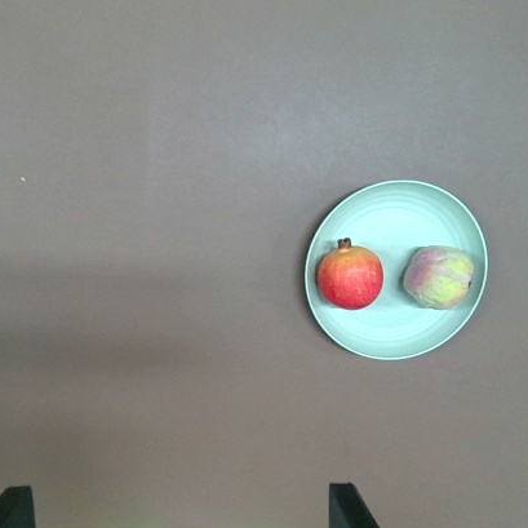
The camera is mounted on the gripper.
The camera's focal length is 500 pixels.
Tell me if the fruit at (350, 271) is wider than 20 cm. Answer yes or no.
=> No.
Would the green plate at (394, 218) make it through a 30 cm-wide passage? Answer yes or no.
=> Yes.
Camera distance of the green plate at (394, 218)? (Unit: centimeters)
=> 61.9
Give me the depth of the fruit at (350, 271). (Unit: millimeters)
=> 571
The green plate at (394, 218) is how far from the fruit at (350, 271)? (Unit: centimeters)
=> 10.9
